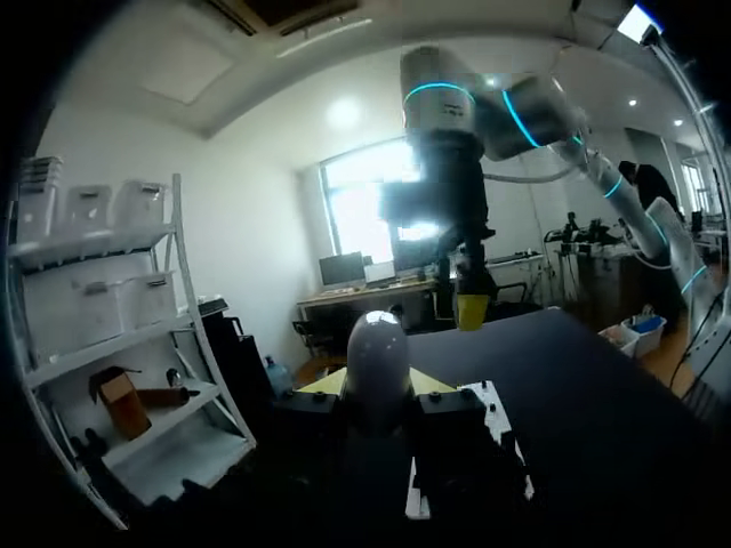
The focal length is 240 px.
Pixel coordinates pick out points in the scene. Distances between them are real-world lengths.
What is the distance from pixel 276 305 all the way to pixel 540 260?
112.21 inches

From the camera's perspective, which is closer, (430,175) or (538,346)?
(430,175)

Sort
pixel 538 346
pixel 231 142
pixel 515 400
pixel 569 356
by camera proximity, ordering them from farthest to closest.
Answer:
pixel 231 142 > pixel 538 346 > pixel 569 356 > pixel 515 400

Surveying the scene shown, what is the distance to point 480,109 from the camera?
0.235 meters

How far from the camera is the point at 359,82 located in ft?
5.085

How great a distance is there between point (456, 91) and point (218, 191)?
2206 mm

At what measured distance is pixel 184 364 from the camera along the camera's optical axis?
1121 millimetres

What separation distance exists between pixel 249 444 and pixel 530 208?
3.453 meters

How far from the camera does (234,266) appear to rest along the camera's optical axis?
6.041 ft

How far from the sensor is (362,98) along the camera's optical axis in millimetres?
1785

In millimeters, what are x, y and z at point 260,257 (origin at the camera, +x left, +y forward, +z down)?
(1137, 2171, -217)

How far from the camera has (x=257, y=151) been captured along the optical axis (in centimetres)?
218.6

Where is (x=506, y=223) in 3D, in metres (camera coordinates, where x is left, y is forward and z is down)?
(-1.521, 2.473, -0.659)

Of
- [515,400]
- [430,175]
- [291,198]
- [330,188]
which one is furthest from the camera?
[330,188]

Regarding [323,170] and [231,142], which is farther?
[323,170]

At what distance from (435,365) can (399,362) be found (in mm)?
535

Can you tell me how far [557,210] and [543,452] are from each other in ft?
9.913

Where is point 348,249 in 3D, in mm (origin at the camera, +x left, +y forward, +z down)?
(353, 3043, -383)

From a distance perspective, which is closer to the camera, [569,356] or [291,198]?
[569,356]

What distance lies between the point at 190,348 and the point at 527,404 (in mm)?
1826

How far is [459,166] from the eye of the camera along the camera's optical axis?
0.687 feet

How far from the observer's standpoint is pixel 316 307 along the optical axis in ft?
9.255

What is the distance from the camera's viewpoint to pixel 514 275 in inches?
88.85
